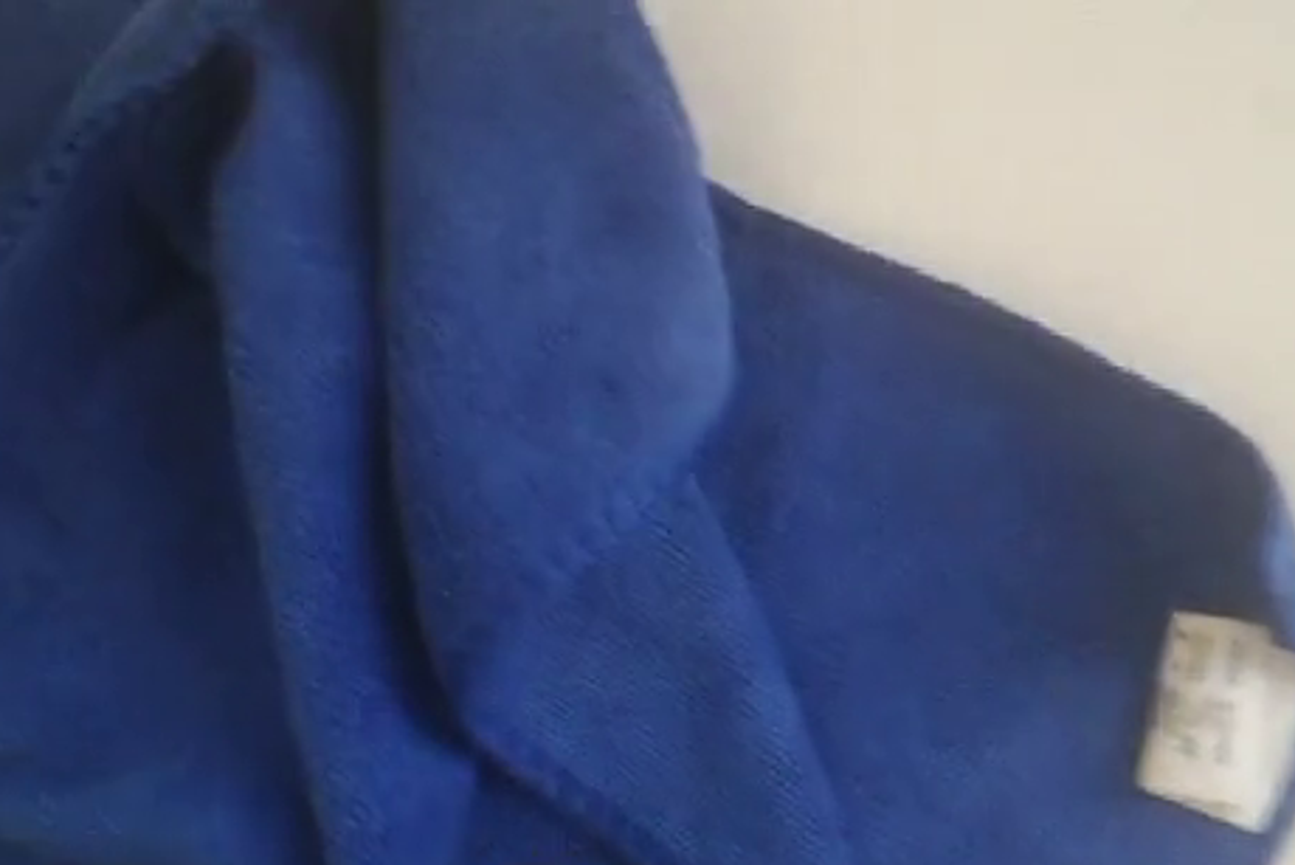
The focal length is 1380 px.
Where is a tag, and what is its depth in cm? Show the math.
Pixel: (1209, 722)
Edges: (1215, 819), (1256, 623)
Apparent size = sqrt((1256 - 1215)**2 + (819 - 623)**2) = 200 px
True size ~ 2.8 cm
Distance from the camera = focal length * true size / apparent size = 1380 * 2.8 / 200 = 19.3 cm
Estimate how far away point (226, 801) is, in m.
0.199
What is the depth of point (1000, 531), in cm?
20.3
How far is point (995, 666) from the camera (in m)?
0.201
